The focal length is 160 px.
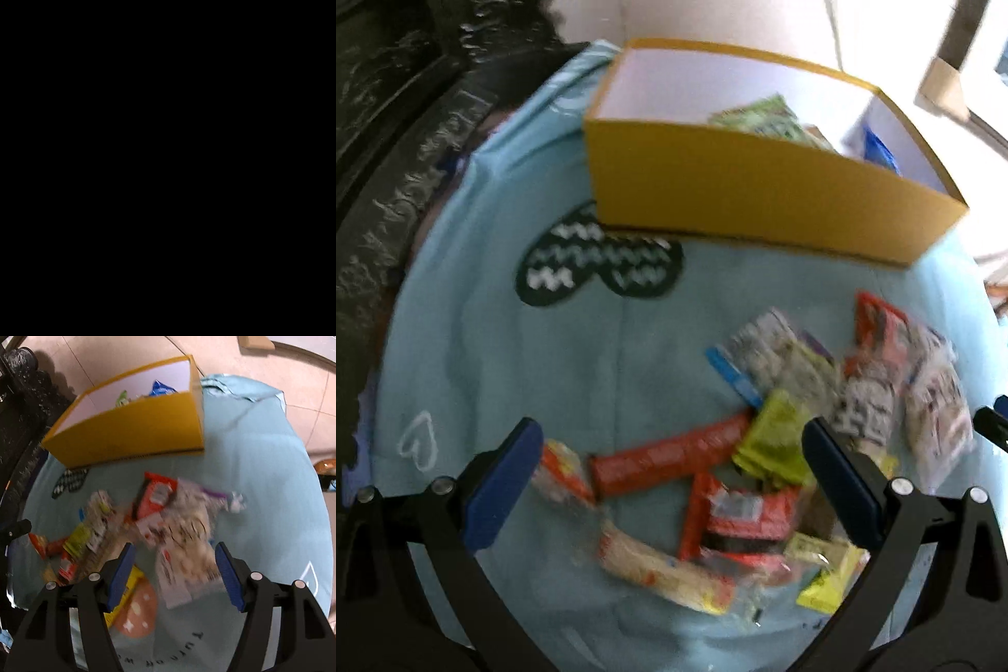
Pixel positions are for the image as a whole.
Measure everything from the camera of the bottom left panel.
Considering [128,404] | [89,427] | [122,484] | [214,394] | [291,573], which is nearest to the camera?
[291,573]

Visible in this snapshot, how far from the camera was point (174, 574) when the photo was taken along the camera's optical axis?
6.26 inches

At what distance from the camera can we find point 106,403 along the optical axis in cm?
38.5

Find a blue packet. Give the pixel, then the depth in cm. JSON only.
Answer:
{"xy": [162, 389], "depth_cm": 22.2}

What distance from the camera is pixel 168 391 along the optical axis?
220 mm

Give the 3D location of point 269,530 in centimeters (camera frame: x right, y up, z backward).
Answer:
(12.6, -3.3, -16.7)

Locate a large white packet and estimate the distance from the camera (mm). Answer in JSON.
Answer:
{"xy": [190, 543], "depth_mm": 161}

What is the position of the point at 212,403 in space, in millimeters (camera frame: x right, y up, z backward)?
(103, 240, -314)

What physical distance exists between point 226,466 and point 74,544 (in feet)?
0.89

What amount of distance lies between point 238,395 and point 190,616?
0.46m

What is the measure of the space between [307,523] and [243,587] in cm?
17.2

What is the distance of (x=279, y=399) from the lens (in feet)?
0.87

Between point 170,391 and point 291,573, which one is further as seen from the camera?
point 170,391

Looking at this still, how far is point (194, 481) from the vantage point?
233 mm

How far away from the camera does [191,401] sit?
161 mm

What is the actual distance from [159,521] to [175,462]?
0.12 m

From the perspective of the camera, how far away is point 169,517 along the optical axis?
0.591 ft

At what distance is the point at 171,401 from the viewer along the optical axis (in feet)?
0.54

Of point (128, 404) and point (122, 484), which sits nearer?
point (128, 404)
